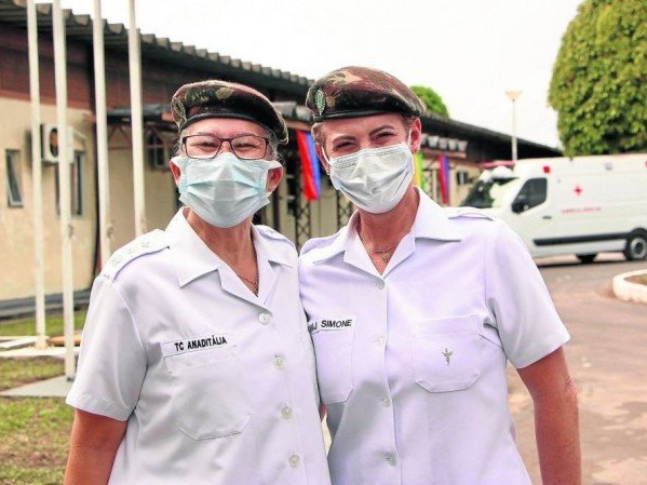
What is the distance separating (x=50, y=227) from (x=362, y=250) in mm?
15846

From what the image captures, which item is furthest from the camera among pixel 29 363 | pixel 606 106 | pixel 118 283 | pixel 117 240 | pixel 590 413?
pixel 606 106

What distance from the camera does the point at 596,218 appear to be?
23105 millimetres

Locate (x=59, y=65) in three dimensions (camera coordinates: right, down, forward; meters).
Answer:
(-2.24, -1.51, 8.74)

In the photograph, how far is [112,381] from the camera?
2.38 m

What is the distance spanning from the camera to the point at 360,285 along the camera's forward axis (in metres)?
2.60

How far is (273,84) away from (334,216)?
6.07 meters

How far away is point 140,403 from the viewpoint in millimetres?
2424

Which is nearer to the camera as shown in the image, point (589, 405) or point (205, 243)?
point (205, 243)

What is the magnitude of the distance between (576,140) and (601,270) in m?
14.8

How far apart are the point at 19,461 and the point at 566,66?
32530 mm

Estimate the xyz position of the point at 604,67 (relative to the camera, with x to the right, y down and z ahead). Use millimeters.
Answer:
(9550, -5950, 34733)

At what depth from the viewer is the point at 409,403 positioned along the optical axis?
8.08 feet

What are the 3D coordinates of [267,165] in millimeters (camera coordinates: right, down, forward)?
(-151, -206, 2755)

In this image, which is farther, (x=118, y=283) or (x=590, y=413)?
(x=590, y=413)

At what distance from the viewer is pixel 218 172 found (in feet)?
8.70

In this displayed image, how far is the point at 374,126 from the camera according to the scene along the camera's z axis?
2651 millimetres

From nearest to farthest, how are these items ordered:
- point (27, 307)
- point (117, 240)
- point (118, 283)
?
point (118, 283) < point (27, 307) < point (117, 240)

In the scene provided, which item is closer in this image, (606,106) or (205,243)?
(205,243)

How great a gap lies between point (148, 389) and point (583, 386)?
674 cm

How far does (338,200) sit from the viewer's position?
28.5m

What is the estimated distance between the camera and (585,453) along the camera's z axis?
6.31m

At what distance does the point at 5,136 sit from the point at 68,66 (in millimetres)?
2104
